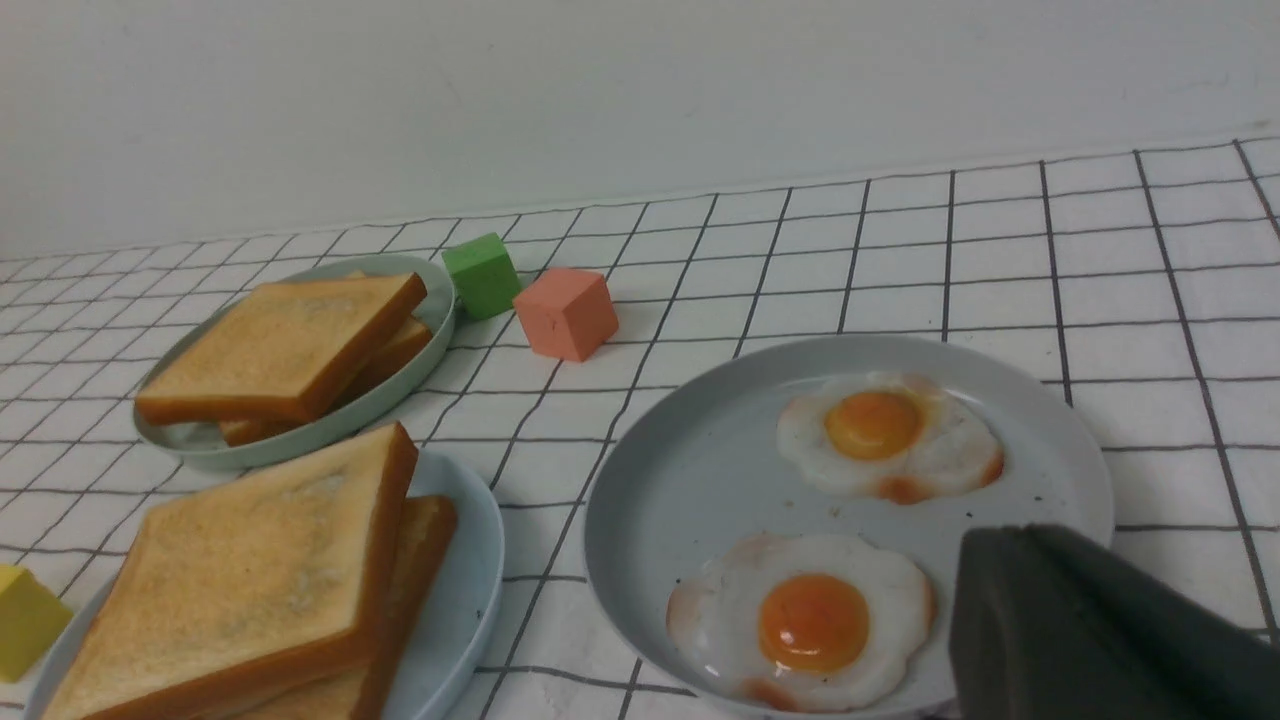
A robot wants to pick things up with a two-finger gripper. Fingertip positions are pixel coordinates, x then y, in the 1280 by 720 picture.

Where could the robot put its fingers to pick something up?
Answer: [[526, 354], [618, 303]]

